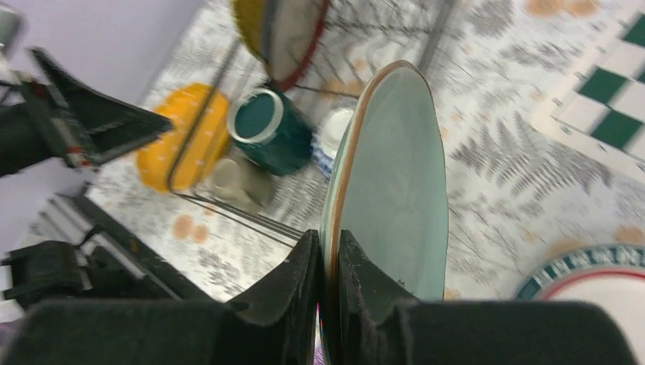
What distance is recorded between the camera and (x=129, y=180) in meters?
0.652

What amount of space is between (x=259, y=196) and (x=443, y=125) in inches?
9.58

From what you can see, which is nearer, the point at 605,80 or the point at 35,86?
the point at 35,86

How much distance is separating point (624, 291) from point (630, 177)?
11.0cm

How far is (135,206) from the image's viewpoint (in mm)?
625

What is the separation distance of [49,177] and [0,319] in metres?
0.363

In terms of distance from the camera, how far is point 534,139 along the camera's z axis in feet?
1.292

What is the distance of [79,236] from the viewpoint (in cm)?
65.4

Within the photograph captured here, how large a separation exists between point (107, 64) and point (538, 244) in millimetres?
798

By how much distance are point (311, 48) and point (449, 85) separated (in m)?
0.205

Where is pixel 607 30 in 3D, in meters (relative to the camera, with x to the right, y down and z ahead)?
(0.317, -0.169, 0.400)

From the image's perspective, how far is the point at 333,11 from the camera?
0.586 metres

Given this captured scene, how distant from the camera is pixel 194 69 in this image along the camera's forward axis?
0.684 meters

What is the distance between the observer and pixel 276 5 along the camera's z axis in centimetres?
38.9

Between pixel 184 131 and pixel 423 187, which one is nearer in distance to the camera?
pixel 423 187

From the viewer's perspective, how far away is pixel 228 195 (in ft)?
1.474

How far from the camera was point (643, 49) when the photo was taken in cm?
37.9

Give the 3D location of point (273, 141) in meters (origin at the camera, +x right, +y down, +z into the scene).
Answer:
(-0.055, -0.046, 0.416)

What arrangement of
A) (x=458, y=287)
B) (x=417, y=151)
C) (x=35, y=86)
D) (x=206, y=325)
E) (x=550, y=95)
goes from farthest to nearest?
(x=550, y=95) → (x=458, y=287) → (x=35, y=86) → (x=417, y=151) → (x=206, y=325)

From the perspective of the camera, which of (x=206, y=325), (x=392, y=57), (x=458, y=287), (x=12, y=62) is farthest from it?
(x=12, y=62)

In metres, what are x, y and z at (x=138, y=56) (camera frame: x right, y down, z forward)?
(-0.383, -0.262, 0.771)

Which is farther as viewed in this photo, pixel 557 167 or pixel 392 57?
pixel 392 57

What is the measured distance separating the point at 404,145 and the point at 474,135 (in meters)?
0.251
